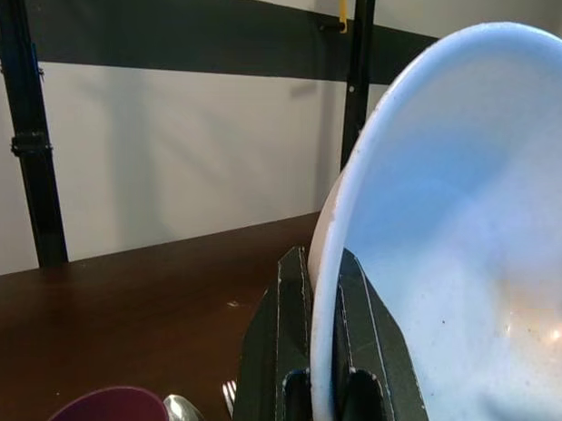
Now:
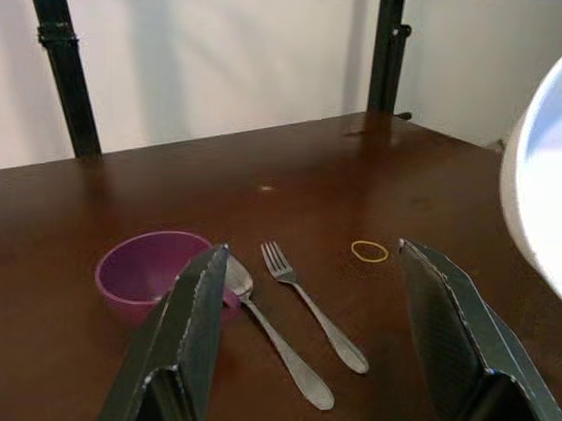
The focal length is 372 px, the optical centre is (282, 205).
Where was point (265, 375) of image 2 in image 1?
out of view
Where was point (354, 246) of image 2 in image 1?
hidden
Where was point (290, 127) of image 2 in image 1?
[263, 226]
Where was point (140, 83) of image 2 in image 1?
[114, 184]
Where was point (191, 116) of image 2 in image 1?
[164, 214]
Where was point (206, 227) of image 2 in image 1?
[167, 358]
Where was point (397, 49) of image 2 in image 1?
hidden
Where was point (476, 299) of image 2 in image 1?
on the gripper
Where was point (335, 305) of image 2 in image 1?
out of view
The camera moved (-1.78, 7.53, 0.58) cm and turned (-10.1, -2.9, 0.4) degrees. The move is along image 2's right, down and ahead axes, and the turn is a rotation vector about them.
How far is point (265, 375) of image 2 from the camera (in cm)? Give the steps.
Same point in image 1: out of view, so can't triangulate
Depth by eye ~ 28.0 cm
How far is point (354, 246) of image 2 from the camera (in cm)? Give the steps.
Same point in image 1: hidden, so can't triangulate
Depth by eye ~ 43.5 cm
